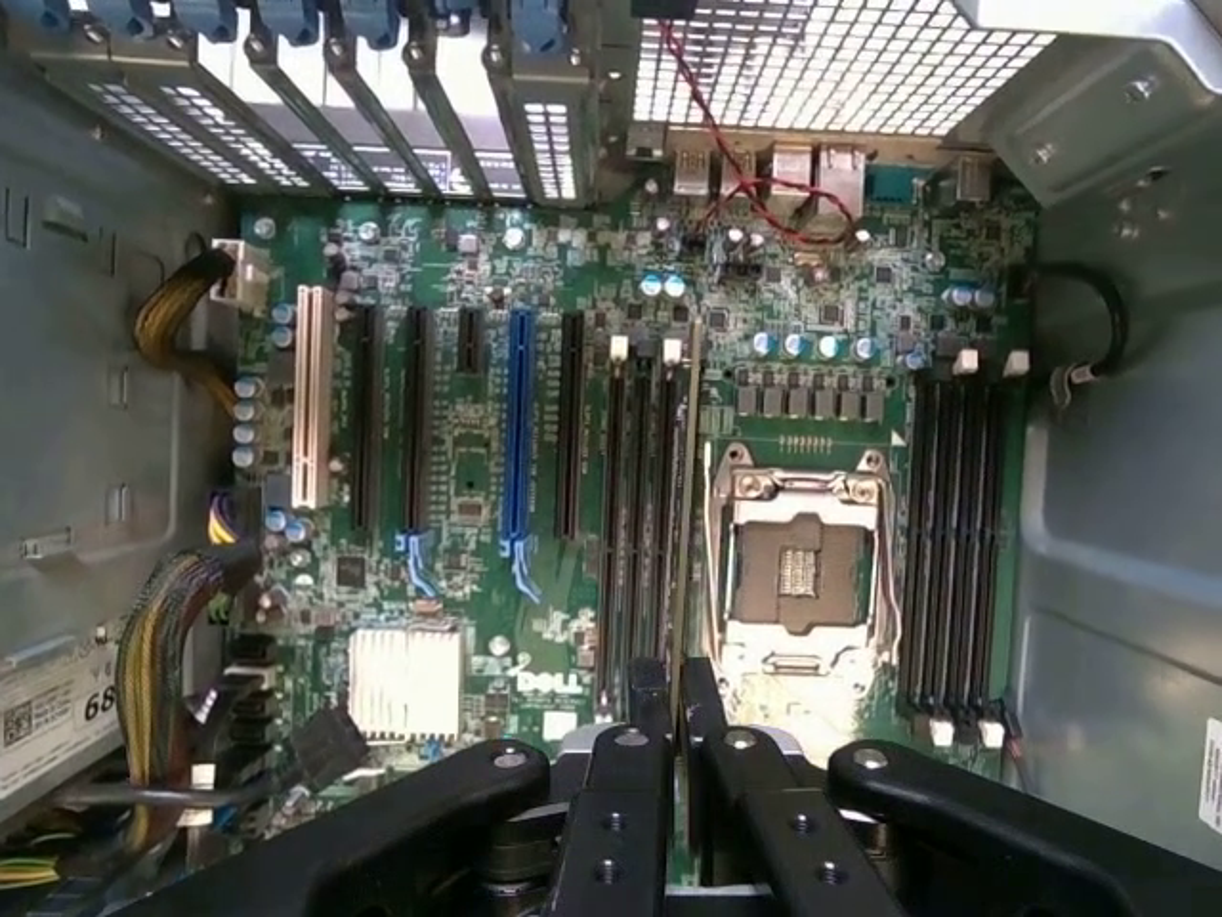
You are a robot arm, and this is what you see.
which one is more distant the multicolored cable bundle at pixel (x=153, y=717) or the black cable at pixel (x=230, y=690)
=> the black cable
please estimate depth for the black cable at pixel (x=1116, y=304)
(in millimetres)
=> approx. 252 mm
